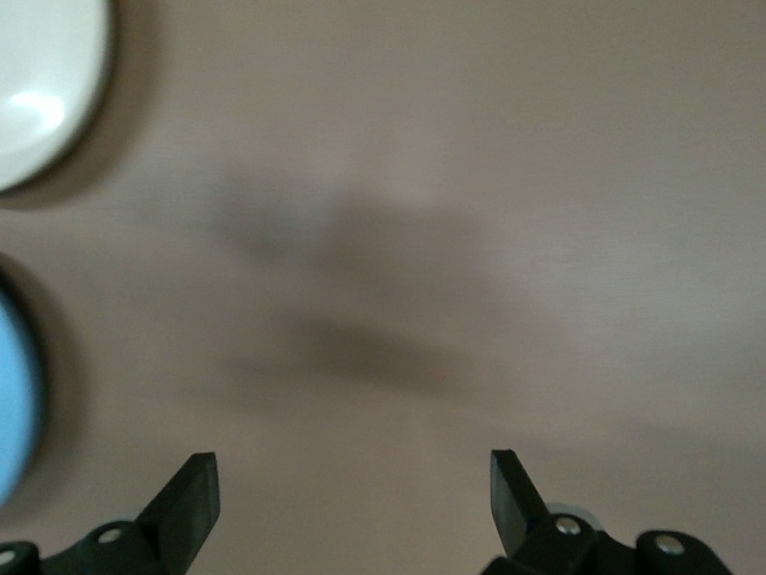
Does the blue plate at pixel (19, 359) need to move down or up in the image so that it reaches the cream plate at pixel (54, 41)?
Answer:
Up.
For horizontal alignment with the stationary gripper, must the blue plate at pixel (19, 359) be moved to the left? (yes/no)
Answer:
No.
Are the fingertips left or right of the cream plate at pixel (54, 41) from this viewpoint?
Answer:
Right.
